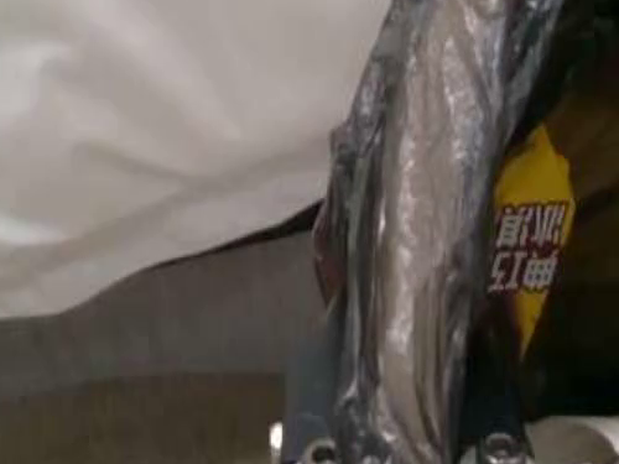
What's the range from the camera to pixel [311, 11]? 29.2 centimetres
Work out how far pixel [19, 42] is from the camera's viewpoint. 27.9 centimetres
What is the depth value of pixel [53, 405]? 62.7 centimetres
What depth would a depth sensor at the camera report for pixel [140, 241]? 36.6 centimetres
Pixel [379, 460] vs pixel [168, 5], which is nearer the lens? Pixel [379, 460]
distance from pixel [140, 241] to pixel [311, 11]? 15.1 centimetres
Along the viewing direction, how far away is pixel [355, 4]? 29.5 centimetres
